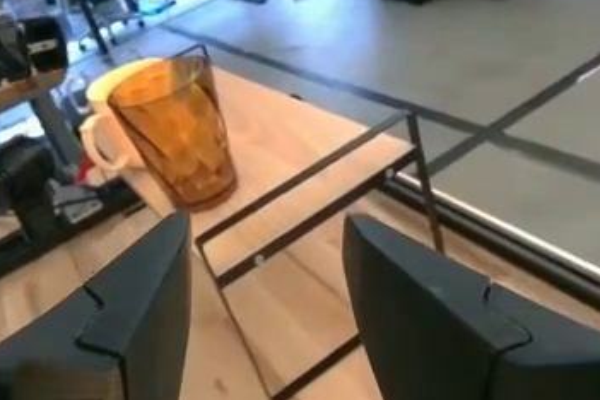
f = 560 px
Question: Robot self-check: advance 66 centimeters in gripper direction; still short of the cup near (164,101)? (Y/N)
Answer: N

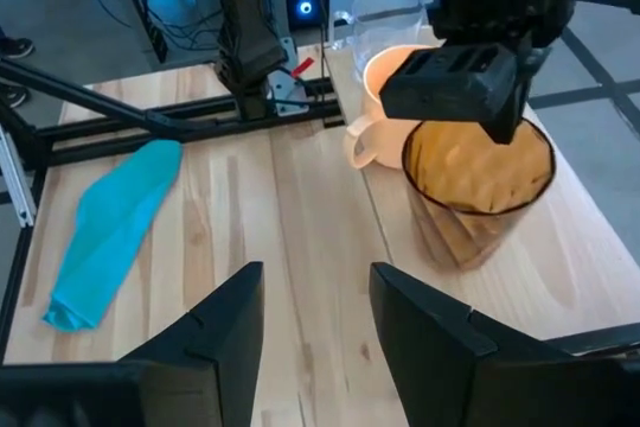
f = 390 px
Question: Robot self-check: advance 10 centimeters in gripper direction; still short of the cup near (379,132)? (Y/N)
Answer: Y

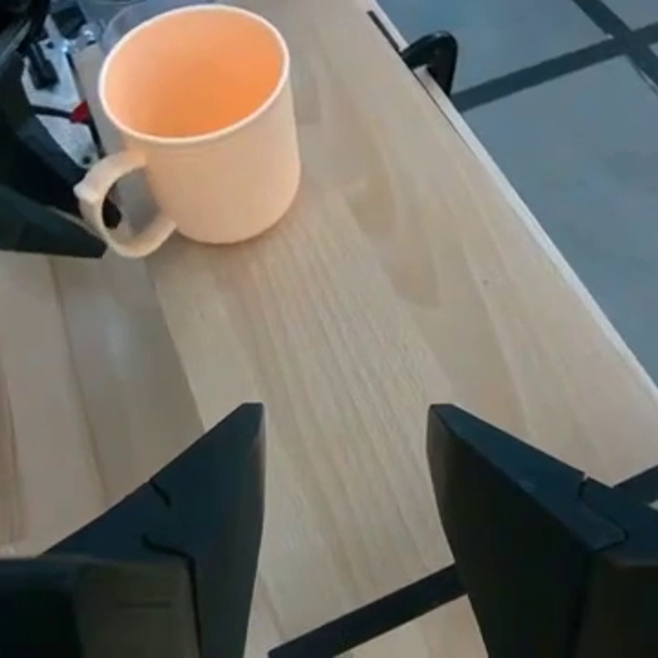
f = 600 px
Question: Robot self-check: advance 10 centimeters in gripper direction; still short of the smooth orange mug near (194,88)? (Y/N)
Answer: Y

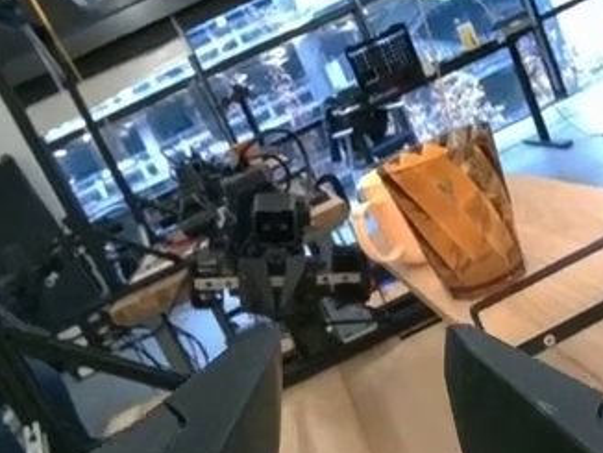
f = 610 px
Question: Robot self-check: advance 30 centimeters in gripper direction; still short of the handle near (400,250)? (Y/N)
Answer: Y

